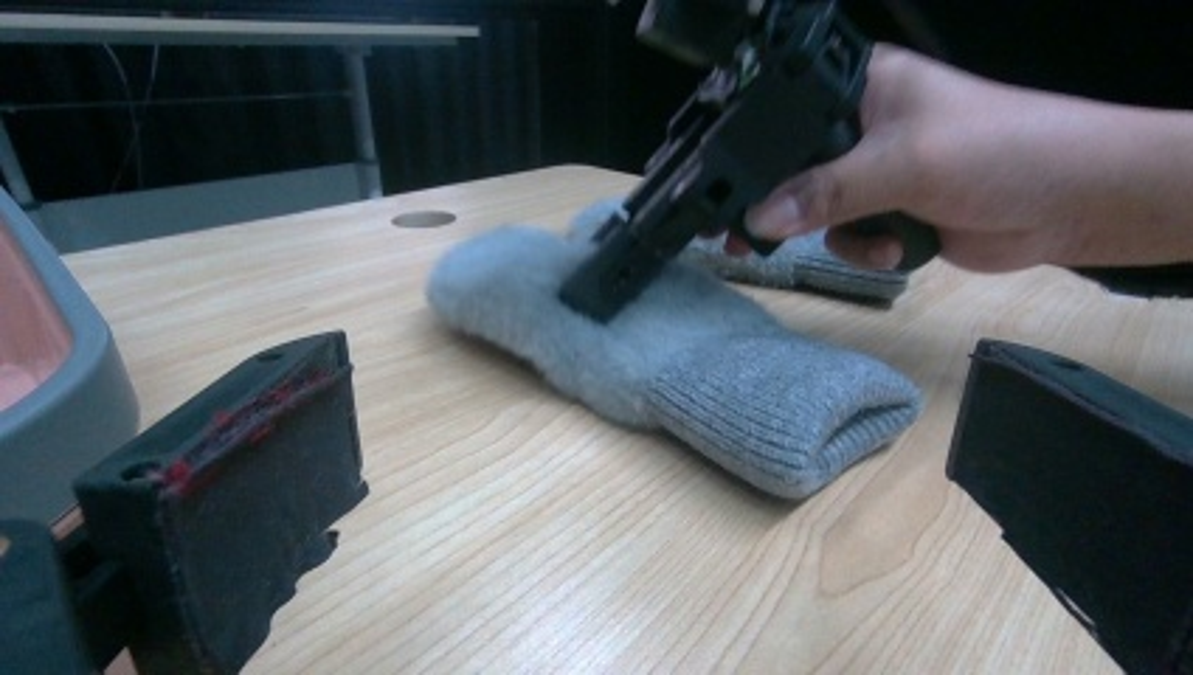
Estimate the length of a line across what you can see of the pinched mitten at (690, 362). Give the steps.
Real span: about 19.7 cm
Opposite edges: (460, 247), (868, 451)
Span in the image = sqrt((868 - 460)^2 + (451 - 247)^2) = 456 px
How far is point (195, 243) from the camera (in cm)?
42.3
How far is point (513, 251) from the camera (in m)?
0.28
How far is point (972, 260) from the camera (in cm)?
23.7
